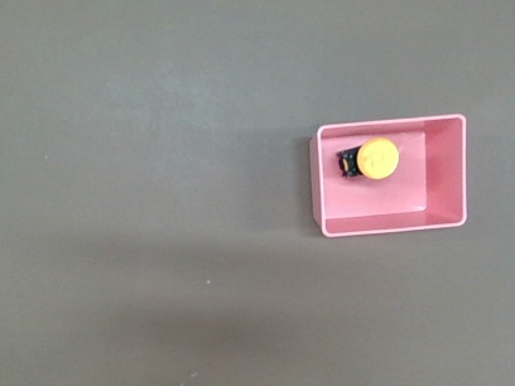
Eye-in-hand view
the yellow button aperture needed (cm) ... 3.9
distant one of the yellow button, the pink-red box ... pink-red box
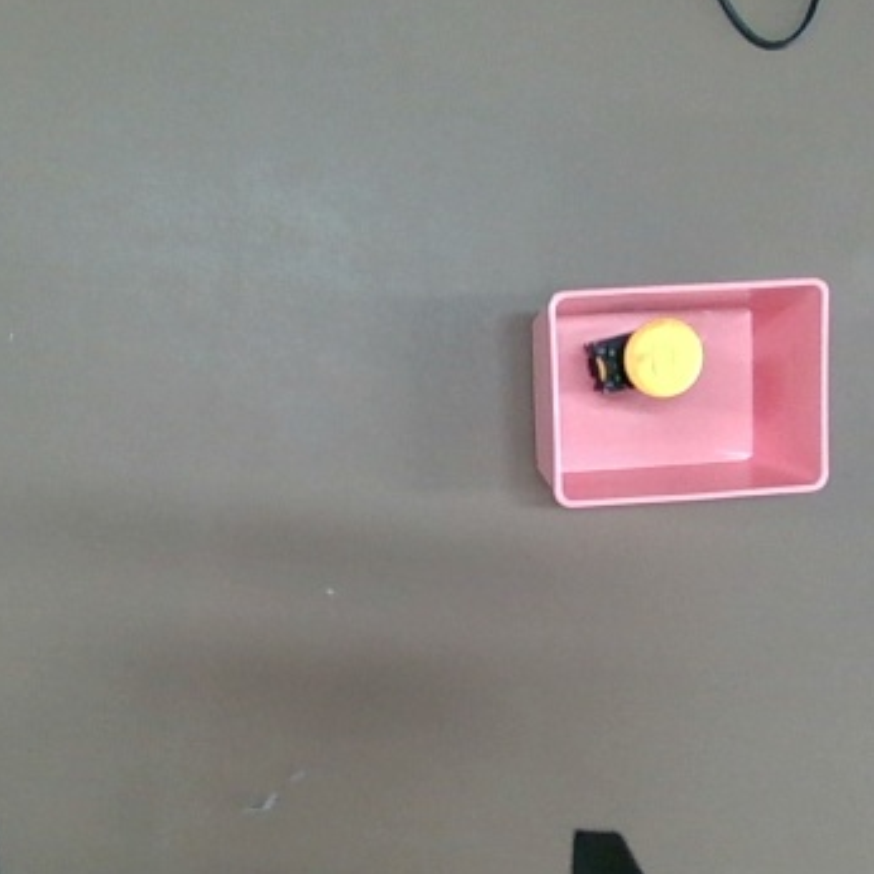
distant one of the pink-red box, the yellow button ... pink-red box
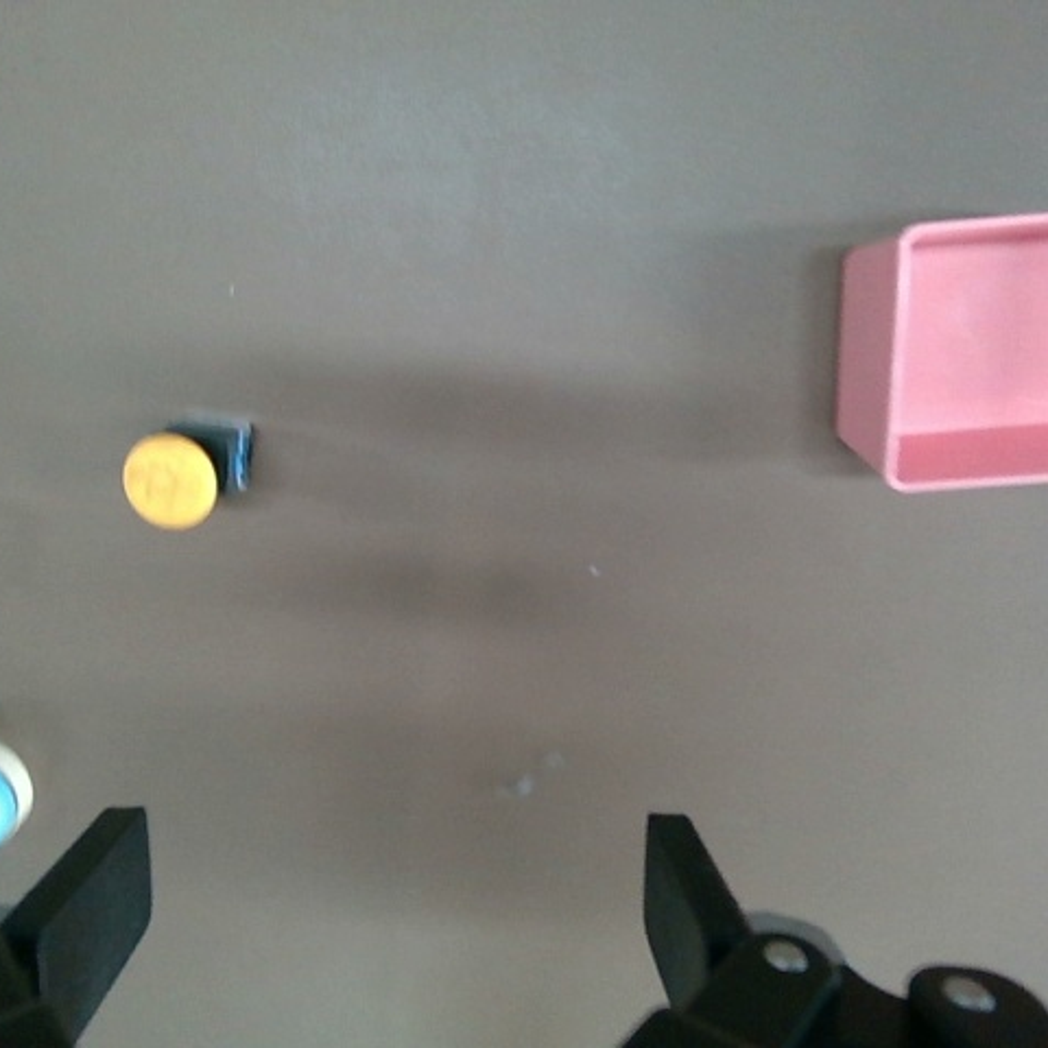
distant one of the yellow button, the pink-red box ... pink-red box
